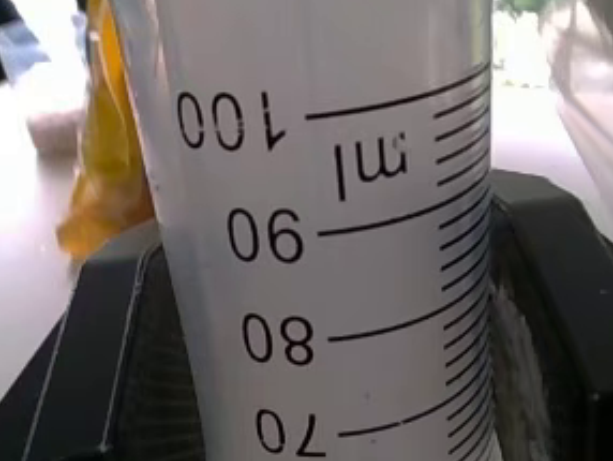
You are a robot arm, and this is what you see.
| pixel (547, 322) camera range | 7 centimetres |
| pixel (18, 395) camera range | 7 centimetres |
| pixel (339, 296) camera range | 7 centimetres |
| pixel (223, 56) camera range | 7 centimetres |
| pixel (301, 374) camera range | 8 centimetres |
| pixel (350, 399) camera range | 8 centimetres |
